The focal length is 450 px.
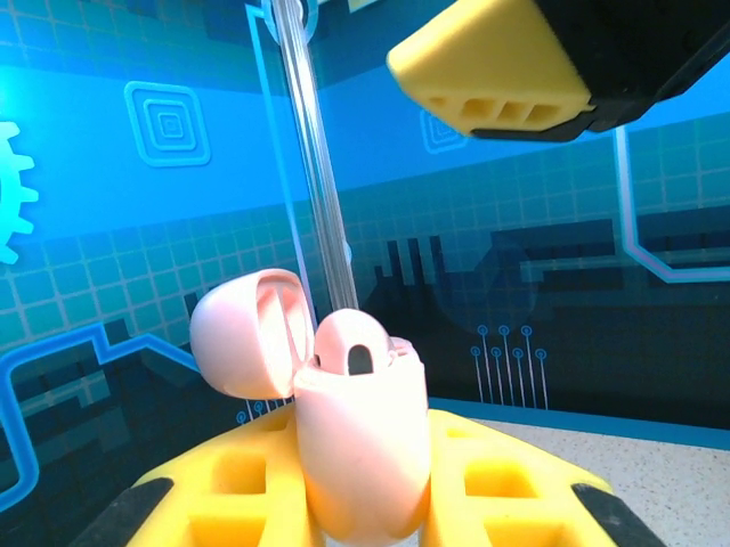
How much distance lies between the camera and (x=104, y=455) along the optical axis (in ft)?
1.72

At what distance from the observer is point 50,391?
0.49 m

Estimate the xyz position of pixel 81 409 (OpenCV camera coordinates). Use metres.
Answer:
(-0.329, 0.159, 0.510)

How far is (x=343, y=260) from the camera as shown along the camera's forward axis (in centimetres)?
86.0

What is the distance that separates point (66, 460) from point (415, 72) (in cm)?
57.1

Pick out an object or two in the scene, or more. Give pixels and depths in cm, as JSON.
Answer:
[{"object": "pale pink earbud", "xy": [356, 353], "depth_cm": 6.4}, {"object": "case", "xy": [363, 438], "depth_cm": 5.8}]

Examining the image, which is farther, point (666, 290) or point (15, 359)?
point (666, 290)

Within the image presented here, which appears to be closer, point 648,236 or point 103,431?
point 103,431

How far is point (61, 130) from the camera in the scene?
20.15 inches

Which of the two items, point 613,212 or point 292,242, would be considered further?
point 292,242

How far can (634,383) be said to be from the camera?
63.8 cm

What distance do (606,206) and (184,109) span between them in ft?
2.01

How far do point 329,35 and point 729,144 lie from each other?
0.62 meters

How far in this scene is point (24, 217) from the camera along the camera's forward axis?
478 mm

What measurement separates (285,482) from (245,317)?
0.083 ft

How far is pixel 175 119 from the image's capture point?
2.066 ft

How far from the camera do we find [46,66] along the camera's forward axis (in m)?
0.50

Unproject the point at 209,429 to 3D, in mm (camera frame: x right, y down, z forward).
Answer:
(-227, 228, 643)
